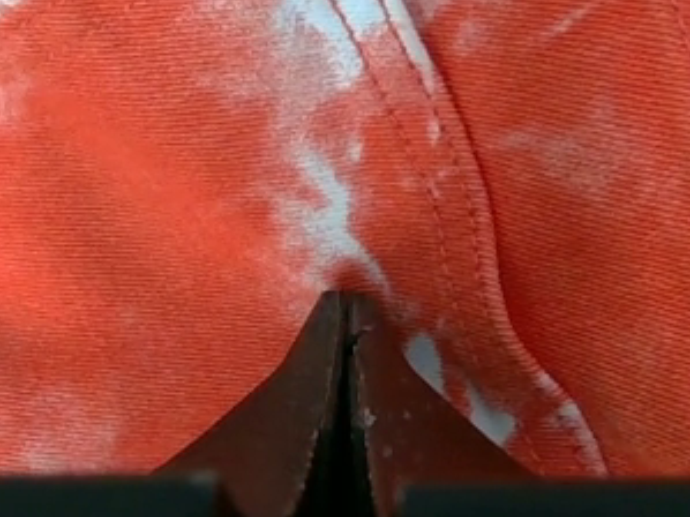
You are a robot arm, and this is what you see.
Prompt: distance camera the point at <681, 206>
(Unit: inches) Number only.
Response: 5.1

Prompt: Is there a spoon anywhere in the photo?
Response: No, there is no spoon in view.

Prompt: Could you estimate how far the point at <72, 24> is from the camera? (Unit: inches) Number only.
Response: 5.7

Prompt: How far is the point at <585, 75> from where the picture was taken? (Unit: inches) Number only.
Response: 5.1

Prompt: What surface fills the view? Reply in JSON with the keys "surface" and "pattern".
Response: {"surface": "fabric", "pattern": "blotchy red-orange with pale patches"}

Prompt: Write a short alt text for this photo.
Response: A close view of mottled fabric with a stitched seam, with the dark tips of a gripper at the bottom edge.

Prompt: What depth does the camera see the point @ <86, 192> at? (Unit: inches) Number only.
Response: 5.9

